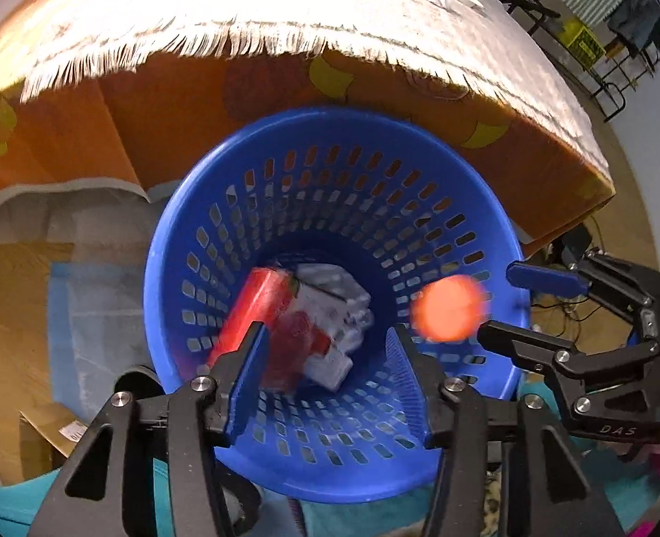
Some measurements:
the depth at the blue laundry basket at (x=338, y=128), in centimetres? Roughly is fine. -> Looks like 18 cm.
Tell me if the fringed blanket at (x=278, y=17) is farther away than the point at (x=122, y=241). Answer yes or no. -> No.
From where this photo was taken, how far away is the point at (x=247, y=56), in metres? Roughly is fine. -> Estimated at 0.12 m.
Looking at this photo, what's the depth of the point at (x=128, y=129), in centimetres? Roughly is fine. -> The depth is 16 cm.
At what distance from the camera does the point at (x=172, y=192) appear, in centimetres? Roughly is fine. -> Estimated at 26 cm.
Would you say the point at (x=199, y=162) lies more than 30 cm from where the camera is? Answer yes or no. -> No.
